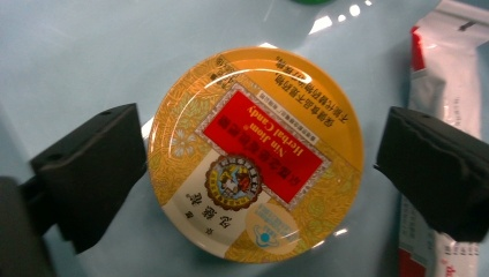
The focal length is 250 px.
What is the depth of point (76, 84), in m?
0.097
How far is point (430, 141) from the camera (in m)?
0.065
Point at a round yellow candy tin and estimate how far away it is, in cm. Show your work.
Location: (255, 149)
Edges: (180, 79), (331, 231)
Size in pixels = sqrt((331 - 180)^2 + (231 - 79)^2) = 214 px
Actual size ≈ 6.7 cm
Depth = focal length * actual size / size in pixels = 250 * 6.7 / 214 = 7.8 cm
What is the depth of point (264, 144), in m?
0.078
